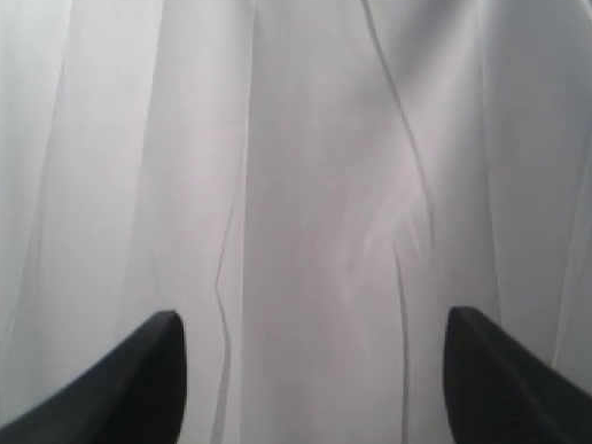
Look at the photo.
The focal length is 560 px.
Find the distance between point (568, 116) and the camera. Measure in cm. About 54.4 centimeters
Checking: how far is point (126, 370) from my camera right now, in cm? About 9.2 centimeters
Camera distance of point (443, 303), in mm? About 521 millimeters
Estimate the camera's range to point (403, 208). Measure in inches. About 21.7 inches
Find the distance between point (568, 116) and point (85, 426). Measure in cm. About 56.7 centimeters
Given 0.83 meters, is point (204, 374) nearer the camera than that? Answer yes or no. Yes
